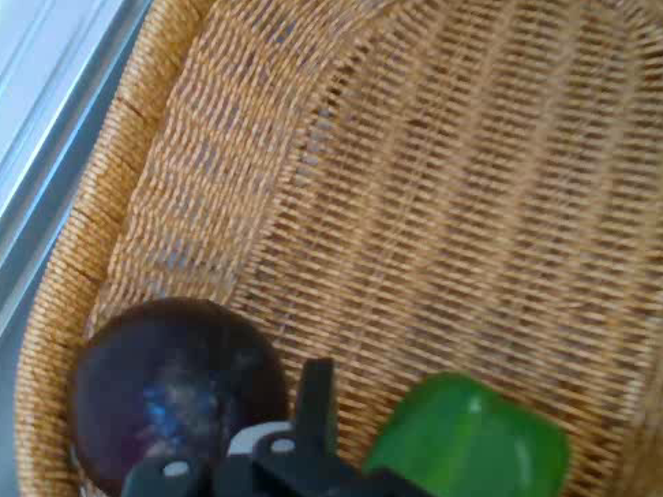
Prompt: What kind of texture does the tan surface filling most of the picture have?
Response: It has a woven, wicker-like texture with raised ribs.

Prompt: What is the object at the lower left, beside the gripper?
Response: It is a rounded, shiny, dark purple object that looks like an eggplant.

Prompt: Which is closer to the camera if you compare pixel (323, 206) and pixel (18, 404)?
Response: pixel (18, 404)

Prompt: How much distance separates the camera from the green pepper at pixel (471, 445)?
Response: approximately 26.3 cm

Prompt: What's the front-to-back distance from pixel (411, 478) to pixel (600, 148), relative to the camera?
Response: approximately 6.8 cm

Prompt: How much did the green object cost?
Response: The photo can't tell that.

